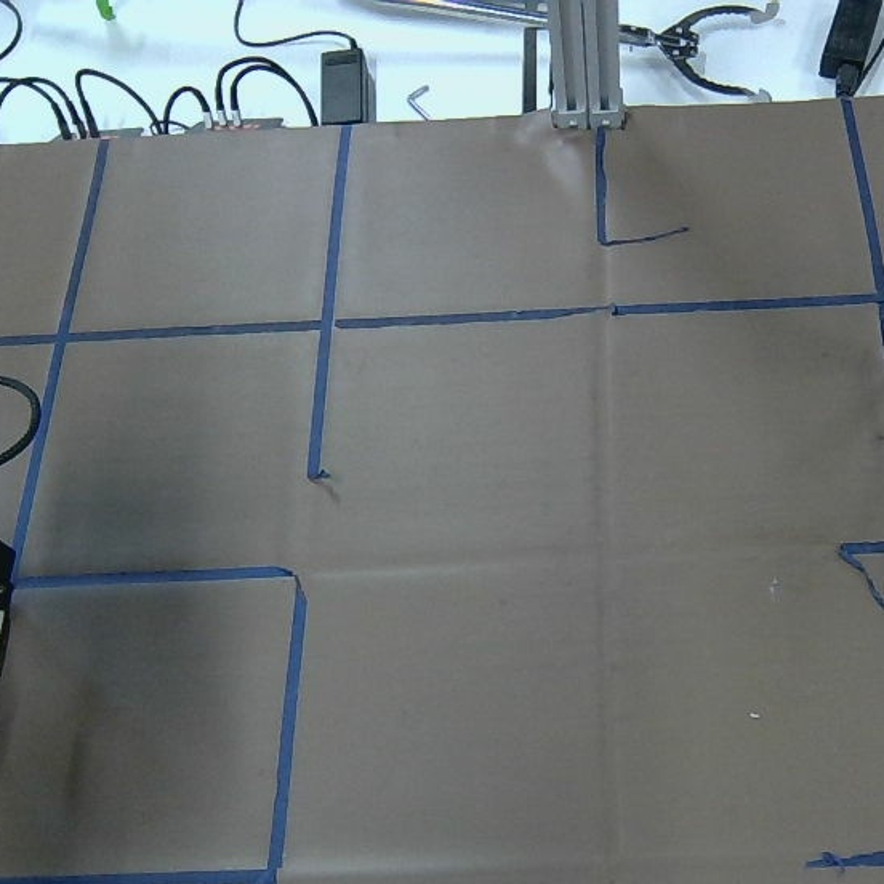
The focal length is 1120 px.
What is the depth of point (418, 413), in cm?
95.0
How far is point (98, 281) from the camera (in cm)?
103.3
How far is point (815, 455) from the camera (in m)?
0.91
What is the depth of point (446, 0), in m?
1.22
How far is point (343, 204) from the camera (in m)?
1.05
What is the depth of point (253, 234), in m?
1.04
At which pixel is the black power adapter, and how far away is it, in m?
(346, 85), 1.208 m
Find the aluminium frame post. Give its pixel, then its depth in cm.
(585, 87), 102.7 cm
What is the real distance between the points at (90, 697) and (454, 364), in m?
0.40
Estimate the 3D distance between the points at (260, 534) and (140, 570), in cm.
10.0
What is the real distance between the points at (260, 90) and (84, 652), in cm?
69.0
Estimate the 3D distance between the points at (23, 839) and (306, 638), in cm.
24.8
